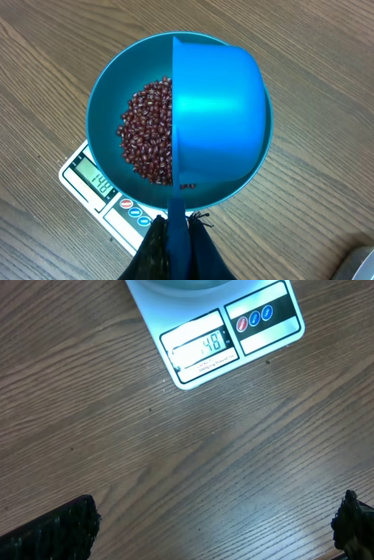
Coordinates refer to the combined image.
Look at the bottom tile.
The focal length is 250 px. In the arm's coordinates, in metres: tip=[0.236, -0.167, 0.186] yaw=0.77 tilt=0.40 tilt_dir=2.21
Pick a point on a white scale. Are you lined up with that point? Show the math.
White scale: pixel (229, 334)
Going straight down, the gripper lands at: (212, 440)
Error right in the image ≈ 0.017 m
Error up in the image ≈ 0.114 m
Image right, in the arm's axes = (cos(yaw), sin(yaw)) = (cos(0.77), sin(0.77)) = (0.718, 0.696)
Image up, in the arm's axes = (-sin(yaw), cos(yaw)) = (-0.696, 0.718)
Move = error right · image right + error up · image up = 0.017 · (0.718, 0.696) + 0.114 · (-0.696, 0.718) = (-0.067, 0.094) m
Target = tip + move = (0.236, -0.167) + (-0.067, 0.094) = (0.169, -0.073) m
Length of the move = √((-0.067)² + 0.094²) = 0.115 m
Lined up (within 0.02 m)? 0.115 ≥ 0.02, so no
